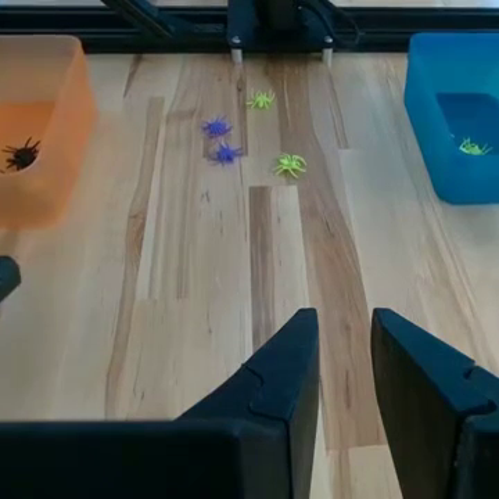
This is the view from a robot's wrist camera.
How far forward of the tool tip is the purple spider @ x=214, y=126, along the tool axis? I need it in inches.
15 in.
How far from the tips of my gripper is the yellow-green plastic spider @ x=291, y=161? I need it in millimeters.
342 mm.
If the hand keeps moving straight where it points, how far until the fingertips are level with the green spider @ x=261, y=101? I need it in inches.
16 in.
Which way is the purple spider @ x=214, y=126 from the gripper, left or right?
Left.
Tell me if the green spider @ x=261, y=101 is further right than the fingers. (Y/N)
N.
